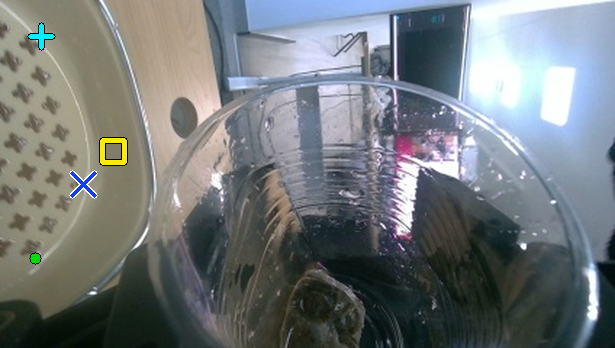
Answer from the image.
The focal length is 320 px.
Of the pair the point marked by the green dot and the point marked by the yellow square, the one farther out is the point marked by the yellow square.
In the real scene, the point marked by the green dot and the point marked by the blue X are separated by 3.7 cm, point to point.
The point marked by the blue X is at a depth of 15.4 cm.
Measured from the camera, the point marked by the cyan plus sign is 13.6 cm away.
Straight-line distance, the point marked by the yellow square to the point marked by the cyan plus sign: 5.6 cm.
